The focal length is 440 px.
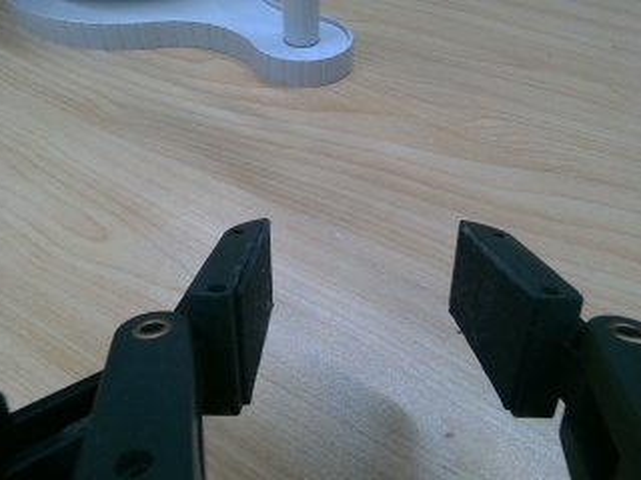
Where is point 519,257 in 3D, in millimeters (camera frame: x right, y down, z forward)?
(39, 3, 84)

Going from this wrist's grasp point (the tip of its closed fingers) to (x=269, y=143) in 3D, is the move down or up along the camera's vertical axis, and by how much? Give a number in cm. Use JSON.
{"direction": "up", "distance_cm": 5.3}

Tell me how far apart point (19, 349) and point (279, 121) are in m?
0.141

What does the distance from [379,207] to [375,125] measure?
57 millimetres

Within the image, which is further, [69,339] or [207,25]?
[207,25]

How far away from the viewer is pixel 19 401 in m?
0.121

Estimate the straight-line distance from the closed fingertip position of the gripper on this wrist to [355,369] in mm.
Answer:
36

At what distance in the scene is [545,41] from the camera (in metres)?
0.286

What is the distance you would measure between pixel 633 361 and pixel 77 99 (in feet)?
0.806

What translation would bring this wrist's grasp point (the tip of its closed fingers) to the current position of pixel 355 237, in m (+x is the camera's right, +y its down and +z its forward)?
(0.003, -0.010, 0.053)

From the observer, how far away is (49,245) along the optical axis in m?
0.158

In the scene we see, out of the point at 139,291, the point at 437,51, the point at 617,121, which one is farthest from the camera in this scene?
the point at 437,51

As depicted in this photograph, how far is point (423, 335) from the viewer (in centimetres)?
13.9

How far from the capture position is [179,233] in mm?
164

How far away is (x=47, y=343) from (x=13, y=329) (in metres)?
0.013

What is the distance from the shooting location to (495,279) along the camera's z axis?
0.084 metres

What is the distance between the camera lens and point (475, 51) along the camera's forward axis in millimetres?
272

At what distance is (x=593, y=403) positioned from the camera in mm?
63

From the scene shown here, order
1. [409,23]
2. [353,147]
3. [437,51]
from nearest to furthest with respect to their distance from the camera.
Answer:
[353,147] < [437,51] < [409,23]

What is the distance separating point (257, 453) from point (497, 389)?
0.066 m

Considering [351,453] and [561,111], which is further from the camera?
[561,111]

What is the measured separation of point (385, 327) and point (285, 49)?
0.165m

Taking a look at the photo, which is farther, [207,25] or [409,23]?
[409,23]

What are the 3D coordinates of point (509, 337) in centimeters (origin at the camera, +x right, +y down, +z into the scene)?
(3.5, 1.8, 7.9)

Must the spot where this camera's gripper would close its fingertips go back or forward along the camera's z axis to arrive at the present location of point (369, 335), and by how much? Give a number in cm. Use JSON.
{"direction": "forward", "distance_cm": 2.7}

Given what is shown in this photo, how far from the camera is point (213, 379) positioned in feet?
0.254

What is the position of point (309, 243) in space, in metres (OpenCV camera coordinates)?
(-0.004, 0.001, 0.163)
